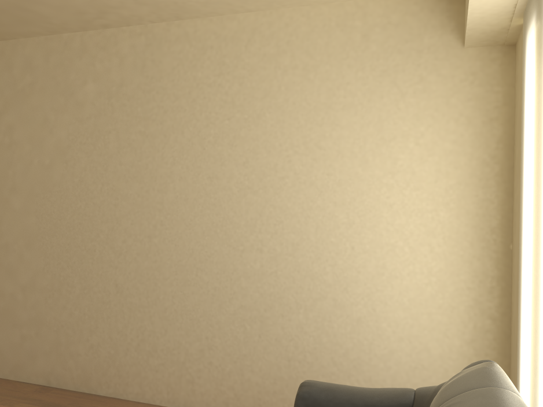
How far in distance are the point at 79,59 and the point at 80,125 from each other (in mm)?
563

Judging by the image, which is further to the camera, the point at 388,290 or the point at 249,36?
the point at 249,36

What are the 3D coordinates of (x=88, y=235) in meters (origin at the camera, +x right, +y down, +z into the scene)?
(-1.51, 0.26, 4.20)

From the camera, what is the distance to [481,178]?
3.27 m

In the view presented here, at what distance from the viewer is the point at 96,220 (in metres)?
4.19

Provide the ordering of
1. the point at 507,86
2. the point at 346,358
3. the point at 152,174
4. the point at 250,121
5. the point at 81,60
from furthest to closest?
the point at 81,60 → the point at 152,174 → the point at 250,121 → the point at 346,358 → the point at 507,86

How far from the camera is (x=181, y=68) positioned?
402cm

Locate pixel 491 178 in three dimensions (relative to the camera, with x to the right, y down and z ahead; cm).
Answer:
(138, -16, 326)

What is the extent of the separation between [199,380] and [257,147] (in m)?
1.79

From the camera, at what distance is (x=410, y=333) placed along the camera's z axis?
3.35 metres

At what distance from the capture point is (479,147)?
329 cm

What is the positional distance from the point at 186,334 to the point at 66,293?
1.15 m

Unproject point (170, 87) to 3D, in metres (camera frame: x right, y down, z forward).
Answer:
(-0.80, -0.92, 4.04)

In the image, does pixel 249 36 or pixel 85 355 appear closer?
pixel 249 36

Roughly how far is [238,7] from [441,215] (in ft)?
6.80

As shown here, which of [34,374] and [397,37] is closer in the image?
[397,37]

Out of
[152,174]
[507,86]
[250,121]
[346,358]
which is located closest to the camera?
[507,86]

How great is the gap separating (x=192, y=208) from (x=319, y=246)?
1.03 meters

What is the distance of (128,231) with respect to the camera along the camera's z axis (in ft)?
13.4

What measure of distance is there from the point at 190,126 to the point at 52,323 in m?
2.04

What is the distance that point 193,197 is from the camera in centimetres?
392

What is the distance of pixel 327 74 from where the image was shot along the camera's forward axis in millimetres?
3638

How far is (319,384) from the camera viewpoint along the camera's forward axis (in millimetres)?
2458
